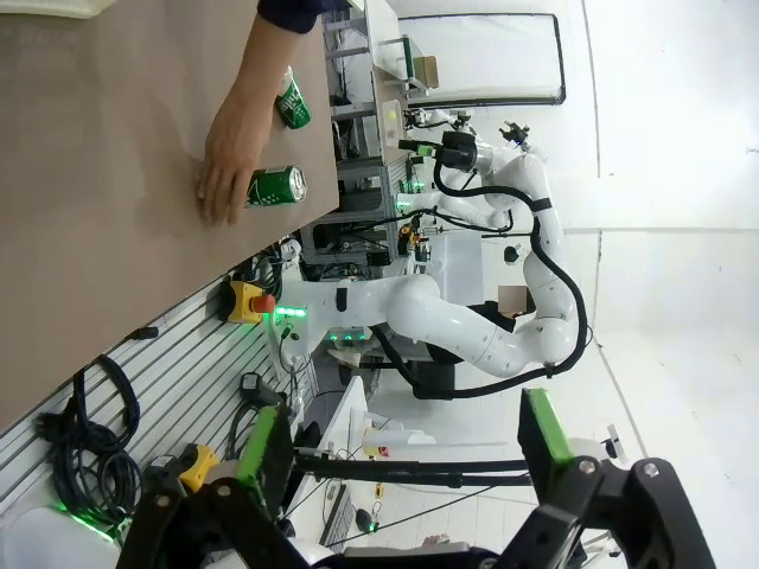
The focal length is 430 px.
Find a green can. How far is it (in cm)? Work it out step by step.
Pixel: (275, 186)
Endpoints: (248, 189), (305, 183)
Apparent size = √((305 - 248)² + (189 - 183)²) = 57 px
True size ≈ 7.9 cm
Distance from the camera = focal length · true size / apparent size = 430 · 7.9 / 57 = 59.6 cm
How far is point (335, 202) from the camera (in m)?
1.104
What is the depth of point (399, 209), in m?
2.698
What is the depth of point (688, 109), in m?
3.315
